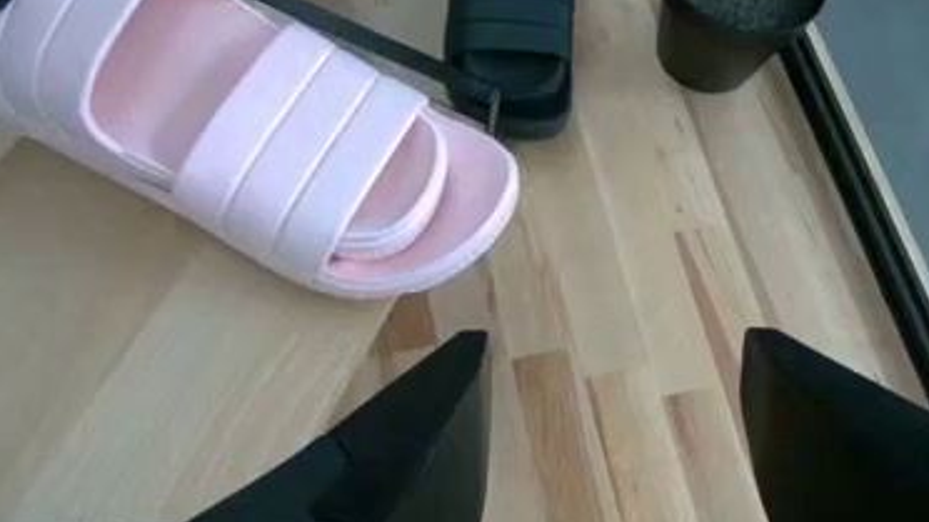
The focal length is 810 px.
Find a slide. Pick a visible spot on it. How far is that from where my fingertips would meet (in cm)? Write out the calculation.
Where the fingertips would meet: at (628, 362), depth: about 10.9 cm
Slide: at (211, 71), depth: about 35.3 cm
Forward = object depth - fingertip depth = 35.3 - 10.9 = 24.4 cm
Right of the fingertips: about -15.9 cm
Down from the fingertips: about -8.5 cm
Total distance = sqrt(forward^2 + right^2 + down^2) = sqrt(24.4^2 + (-15.9)^2 + (-8.5)^2) = 30.3 cm
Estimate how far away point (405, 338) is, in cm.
52.6
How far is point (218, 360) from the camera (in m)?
0.355
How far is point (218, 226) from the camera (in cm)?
34.1
